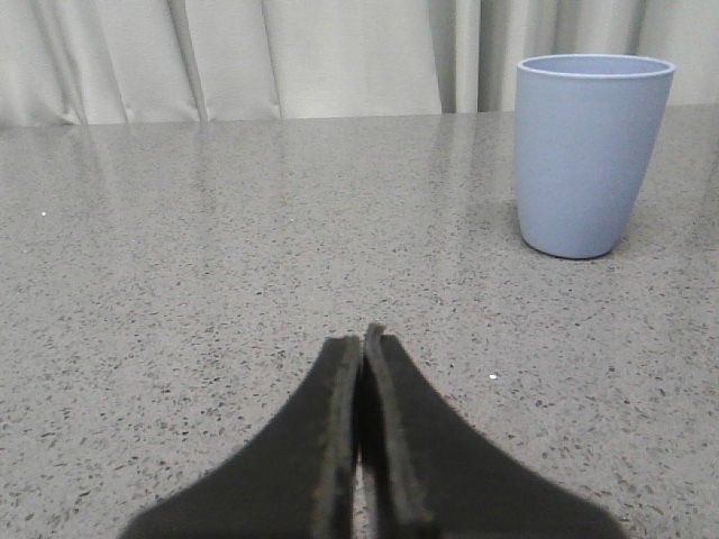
**Question:** How far is pixel 537,122 away from the speckled grey stone table at 225,258? No need to be exact.
**Answer:** ~0.19 meters

**Question:** Who's farther from the camera here, the speckled grey stone table at 225,258 or the blue cup at 590,155?
**Answer:** the speckled grey stone table

**Question:** Give the 3D distance separating the blue cup at 590,155 and pixel 630,274. No need to be exact.
**Answer:** ~0.07 meters

**Question:** Q: distance between pixel 388,417 and pixel 161,456? No need to be exact.
**Answer:** ~0.14 meters

**Question:** What is the Euclidean distance between pixel 406,435 and pixel 655,494? No need to be exact.
**Answer:** ~0.14 meters

**Question:** How far away from the viewer does pixel 388,417 sit? No need to be exact.
**Answer:** ~0.08 meters

**Question:** Pixel 654,229 — depth? No need to be exact.
**Answer:** ~0.36 meters

**Question:** Which is closest to the camera between pixel 406,435 and pixel 537,122?
**Answer:** pixel 406,435

